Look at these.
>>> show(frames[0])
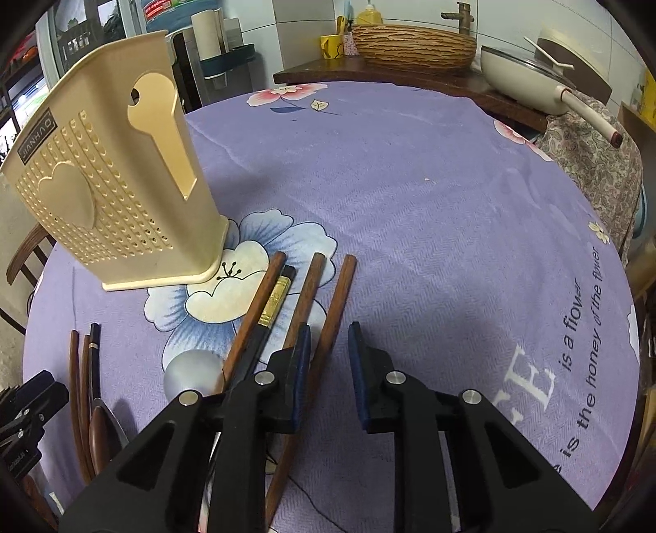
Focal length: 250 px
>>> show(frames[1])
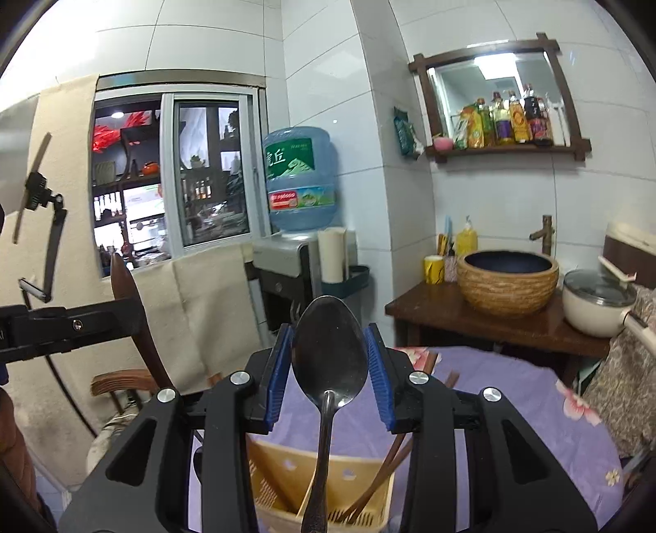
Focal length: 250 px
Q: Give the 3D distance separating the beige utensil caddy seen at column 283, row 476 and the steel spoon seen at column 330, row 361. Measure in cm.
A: 21.4 cm or so.
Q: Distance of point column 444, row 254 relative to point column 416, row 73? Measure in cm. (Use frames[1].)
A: Estimated: 91.7 cm.
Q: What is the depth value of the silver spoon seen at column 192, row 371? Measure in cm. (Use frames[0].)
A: 12.1 cm or so.
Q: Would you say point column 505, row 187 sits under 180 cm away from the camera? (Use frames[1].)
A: yes
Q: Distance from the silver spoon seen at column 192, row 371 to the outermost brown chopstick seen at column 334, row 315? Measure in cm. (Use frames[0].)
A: About 8.9 cm.
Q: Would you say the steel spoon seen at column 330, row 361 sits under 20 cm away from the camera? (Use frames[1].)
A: yes
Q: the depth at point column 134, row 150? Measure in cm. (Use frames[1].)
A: Point column 134, row 150 sits about 78.8 cm away.
